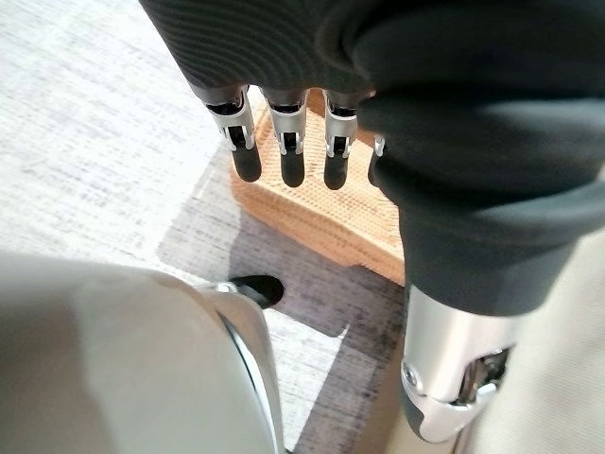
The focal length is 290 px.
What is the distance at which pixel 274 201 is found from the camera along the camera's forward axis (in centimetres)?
42.8

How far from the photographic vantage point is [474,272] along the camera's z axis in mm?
65

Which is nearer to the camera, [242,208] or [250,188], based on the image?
[250,188]

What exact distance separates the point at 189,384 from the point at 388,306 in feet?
1.96

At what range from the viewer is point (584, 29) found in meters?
0.04

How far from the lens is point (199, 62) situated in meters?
0.08

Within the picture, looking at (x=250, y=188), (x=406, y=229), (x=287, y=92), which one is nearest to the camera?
(x=406, y=229)

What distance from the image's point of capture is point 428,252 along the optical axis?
0.226 feet

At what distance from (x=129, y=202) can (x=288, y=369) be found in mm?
437

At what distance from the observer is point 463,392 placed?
0.09m

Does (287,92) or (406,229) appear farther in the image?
(287,92)

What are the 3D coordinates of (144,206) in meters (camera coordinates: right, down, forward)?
(-0.307, -0.069, 0.554)

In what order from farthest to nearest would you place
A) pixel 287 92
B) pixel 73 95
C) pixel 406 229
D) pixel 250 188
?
pixel 73 95, pixel 250 188, pixel 287 92, pixel 406 229

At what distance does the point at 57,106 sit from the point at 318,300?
0.61 m

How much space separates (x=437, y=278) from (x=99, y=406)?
11.4 centimetres

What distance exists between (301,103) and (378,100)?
0.10m

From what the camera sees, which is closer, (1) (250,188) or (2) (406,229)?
(2) (406,229)

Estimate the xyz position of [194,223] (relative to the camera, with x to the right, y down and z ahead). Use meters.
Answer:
(-0.221, -0.039, 0.571)

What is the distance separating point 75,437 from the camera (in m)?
0.09

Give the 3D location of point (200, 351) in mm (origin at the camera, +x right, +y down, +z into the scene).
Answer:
(-56, 56, 154)

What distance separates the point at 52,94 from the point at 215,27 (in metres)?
0.69

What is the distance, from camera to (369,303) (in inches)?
26.27

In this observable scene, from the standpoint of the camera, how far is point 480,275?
6.4cm
